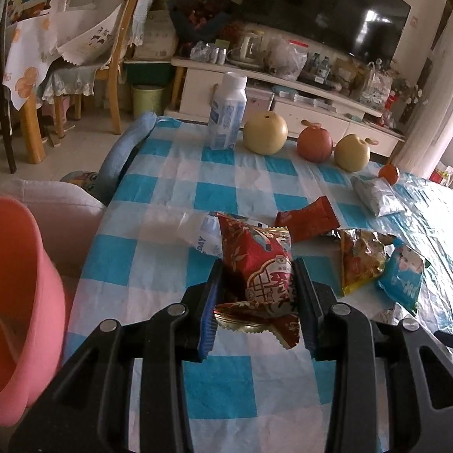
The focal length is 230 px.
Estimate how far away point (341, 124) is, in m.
1.47
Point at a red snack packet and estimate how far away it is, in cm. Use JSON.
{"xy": [263, 270], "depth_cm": 10.5}
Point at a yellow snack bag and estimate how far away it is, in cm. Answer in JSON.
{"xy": [362, 259], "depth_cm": 24.9}
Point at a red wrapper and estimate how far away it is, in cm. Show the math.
Location: (307, 219)
Opposite edges: (300, 208), (312, 238)
Span in pixels = √((312 − 300)² + (238 − 208)²) = 32 px
Actual span ≈ 3.8 cm
Distance from the camera = focal length × actual span ÷ span in pixels = 230 × 3.8 ÷ 32 = 27.3 cm
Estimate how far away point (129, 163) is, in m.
0.32
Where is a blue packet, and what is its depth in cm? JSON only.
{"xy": [402, 274], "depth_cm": 24.9}
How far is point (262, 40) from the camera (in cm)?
119.9
